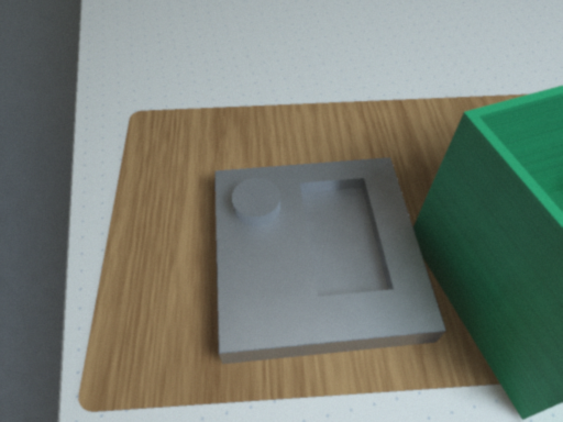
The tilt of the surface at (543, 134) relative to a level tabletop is 90°.
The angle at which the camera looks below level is 55°.
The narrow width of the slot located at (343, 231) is 5 cm.
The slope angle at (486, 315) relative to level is 90°.
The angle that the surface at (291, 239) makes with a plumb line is 90°.
